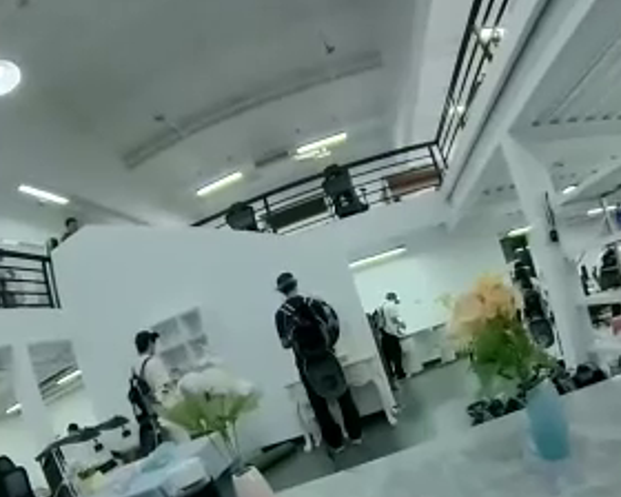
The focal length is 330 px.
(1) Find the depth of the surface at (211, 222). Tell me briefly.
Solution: 5.95 m.
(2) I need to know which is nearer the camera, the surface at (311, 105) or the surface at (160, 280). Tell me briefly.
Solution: Going with the surface at (160, 280).
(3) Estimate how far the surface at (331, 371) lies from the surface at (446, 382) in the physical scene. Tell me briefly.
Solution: I'd say 1.85 m.
